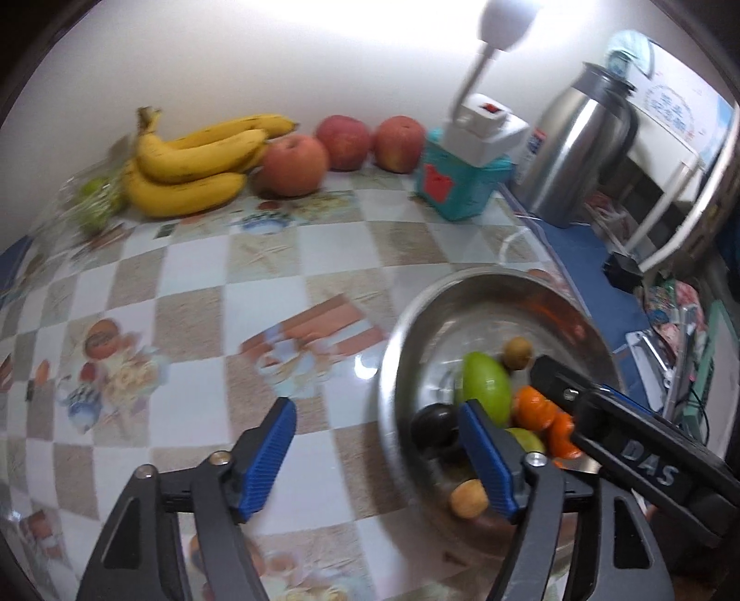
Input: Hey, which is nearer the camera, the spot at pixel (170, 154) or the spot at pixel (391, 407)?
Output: the spot at pixel (391, 407)
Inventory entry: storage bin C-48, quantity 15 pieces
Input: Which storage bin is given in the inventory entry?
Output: Bin C-48.
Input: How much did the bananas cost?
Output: The photo can't show that.
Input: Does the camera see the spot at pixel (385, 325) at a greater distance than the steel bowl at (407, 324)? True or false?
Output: true
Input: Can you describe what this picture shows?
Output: A gripper with blue pads reaches over a checkered table with a metal bowl of fruit-like items, while bananas, reddish round fruits, a small lamp and a metal jug stand near the back.
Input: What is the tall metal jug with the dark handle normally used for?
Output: It is normally used for keeping drinks hot or cold and pouring them.
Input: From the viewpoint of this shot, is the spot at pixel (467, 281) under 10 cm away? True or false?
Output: false
